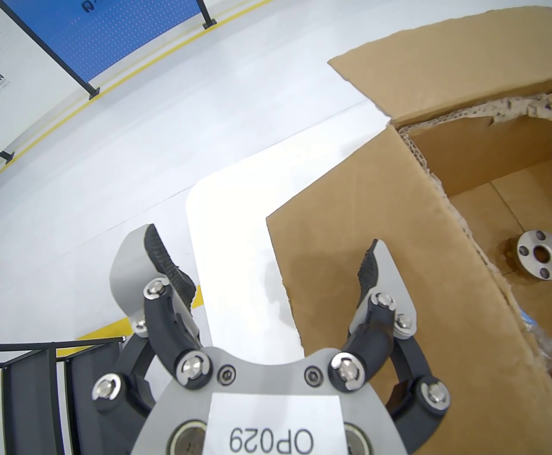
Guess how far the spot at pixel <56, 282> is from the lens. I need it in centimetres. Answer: The depth is 123.4 cm.
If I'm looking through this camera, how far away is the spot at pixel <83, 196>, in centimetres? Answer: The camera is 145.7 cm from the spot at pixel <83, 196>.
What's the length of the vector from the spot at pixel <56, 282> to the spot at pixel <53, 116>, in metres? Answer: Roughly 2.097 m.
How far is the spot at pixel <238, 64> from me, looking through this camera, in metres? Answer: The spot at pixel <238, 64> sits about 1.552 m away.
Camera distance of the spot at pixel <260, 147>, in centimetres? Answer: 120.2 cm, roughly.
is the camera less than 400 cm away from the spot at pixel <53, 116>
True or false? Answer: True.
